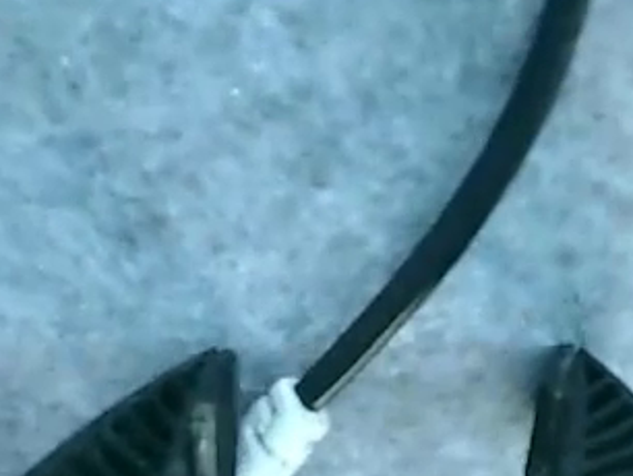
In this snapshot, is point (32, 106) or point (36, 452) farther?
point (36, 452)

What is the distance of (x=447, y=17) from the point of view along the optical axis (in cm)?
9.8

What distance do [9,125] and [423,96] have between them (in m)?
0.046

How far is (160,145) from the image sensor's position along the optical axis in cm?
10.6

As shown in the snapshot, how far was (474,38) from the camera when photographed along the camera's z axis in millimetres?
99

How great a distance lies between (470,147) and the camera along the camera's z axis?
10.5cm

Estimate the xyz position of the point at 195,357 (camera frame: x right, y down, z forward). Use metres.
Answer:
(-0.015, 0.015, 0.118)

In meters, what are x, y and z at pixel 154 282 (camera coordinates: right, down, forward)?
(-0.020, 0.005, 0.114)

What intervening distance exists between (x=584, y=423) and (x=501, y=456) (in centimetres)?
2.5

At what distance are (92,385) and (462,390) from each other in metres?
0.048

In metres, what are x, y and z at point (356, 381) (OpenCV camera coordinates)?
(0.005, 0.019, 0.121)

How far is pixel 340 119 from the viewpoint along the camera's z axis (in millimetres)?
104

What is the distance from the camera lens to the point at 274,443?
0.123m

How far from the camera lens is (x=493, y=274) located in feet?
0.371

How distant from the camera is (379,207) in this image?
0.109 meters

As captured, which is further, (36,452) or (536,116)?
(36,452)

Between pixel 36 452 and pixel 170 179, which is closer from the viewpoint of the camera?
pixel 170 179

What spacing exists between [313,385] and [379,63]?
0.043 metres

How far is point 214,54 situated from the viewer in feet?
0.329

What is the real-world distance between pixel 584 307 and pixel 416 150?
0.099 ft
